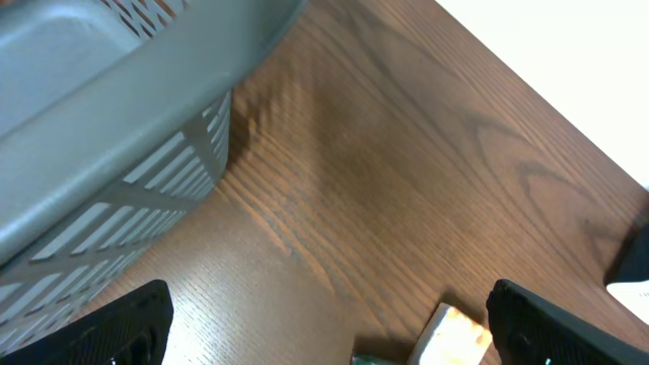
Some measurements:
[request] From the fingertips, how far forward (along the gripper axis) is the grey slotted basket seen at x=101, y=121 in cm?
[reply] Counting only the direction the gripper points, the grey slotted basket seen at x=101, y=121 is ahead of the jaw tips by 0.6 cm.
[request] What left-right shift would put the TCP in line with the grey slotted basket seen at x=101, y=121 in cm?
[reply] The arm's lateral step to align the jaws with the grey slotted basket seen at x=101, y=121 is 5.3 cm left.
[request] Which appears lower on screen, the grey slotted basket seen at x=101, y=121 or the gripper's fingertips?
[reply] In the 2D image, the gripper's fingertips appear lower than the grey slotted basket seen at x=101, y=121.
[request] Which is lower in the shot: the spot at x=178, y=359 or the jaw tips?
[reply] In the shot, the spot at x=178, y=359 appears lower than the jaw tips.
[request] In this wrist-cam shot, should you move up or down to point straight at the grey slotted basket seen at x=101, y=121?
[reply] For the fingers to point right at the grey slotted basket seen at x=101, y=121, the wrist-cam view says move up.
